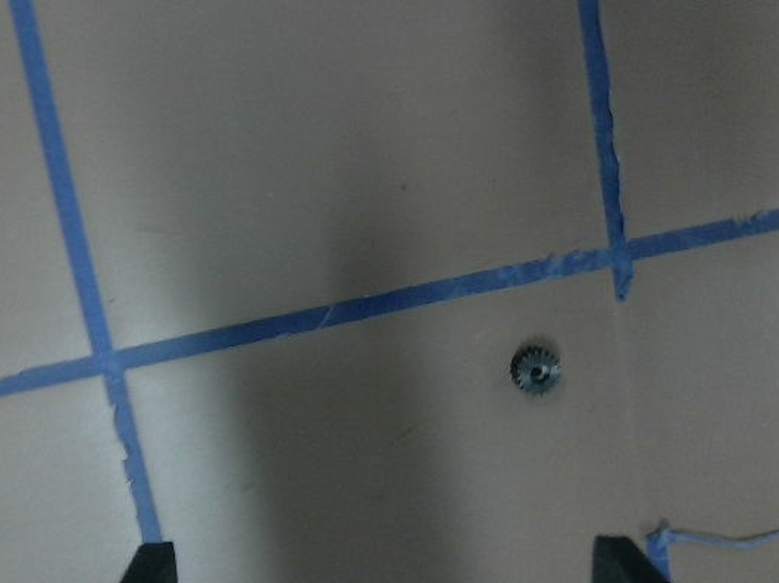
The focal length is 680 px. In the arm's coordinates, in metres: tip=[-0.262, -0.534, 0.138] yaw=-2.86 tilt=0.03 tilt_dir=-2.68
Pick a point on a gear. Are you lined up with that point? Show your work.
Gear: pixel (534, 366)
Where the gripper would land: (346, 393)
Error right in the image ≈ 0.088 m
Error up in the image ≈ 0.011 m
Image right, in the arm's axes = (cos(yaw), sin(yaw)) = (cos(-2.86), sin(-2.86)) = (-0.961, -0.278)
Image up, in the arm's axes = (-sin(yaw), cos(yaw)) = (0.278, -0.961)
Move = error right · image right + error up · image up = 0.088 · (-0.961, -0.278) + 0.011 · (0.278, -0.961) = (-0.082, -0.035) m
Target = tip + move = (-0.262, -0.534) + (-0.082, -0.035) = (-0.344, -0.569) m
Distance to move = √((-0.082)² + (-0.035)²) = 0.089 m
Lined up (within 0.02 m)? 0.089 ≥ 0.02, so no
